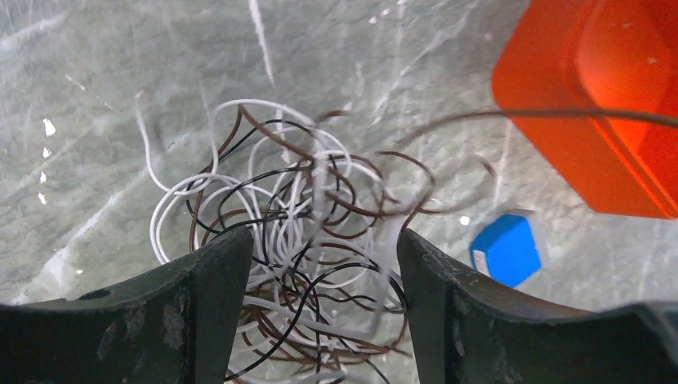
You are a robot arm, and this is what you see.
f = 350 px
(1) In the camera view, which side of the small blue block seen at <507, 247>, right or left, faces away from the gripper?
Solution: Right.
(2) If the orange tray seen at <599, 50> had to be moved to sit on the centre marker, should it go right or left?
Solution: Left.
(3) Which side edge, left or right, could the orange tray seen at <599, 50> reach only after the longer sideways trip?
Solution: Left.
